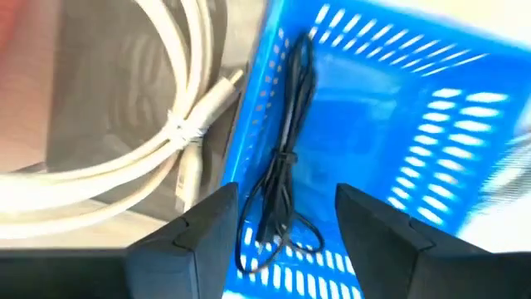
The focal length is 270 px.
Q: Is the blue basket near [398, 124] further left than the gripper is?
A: nope
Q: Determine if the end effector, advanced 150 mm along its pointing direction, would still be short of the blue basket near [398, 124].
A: nope
